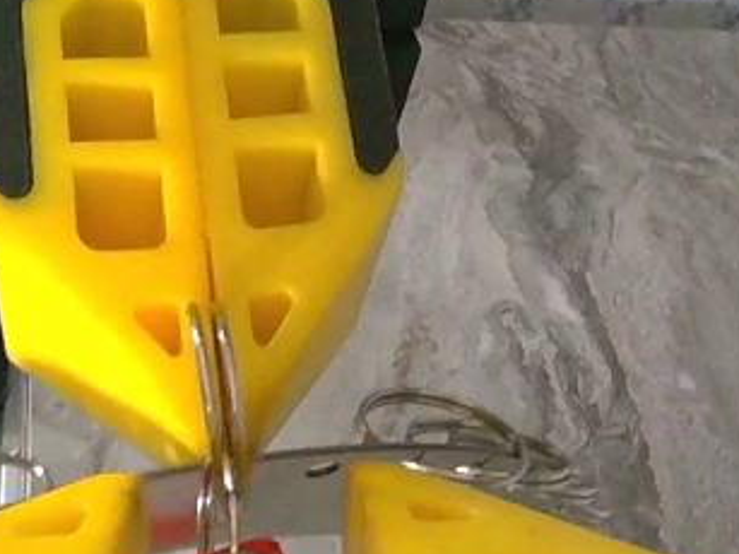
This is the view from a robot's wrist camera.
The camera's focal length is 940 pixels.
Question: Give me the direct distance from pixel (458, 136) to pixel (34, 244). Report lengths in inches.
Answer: ~23.3 inches.

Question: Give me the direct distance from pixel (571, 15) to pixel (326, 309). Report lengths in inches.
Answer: ~33.0 inches.

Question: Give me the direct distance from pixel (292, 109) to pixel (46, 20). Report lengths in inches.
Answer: ~1.3 inches.

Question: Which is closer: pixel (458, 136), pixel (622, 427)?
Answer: Pixel (622, 427).

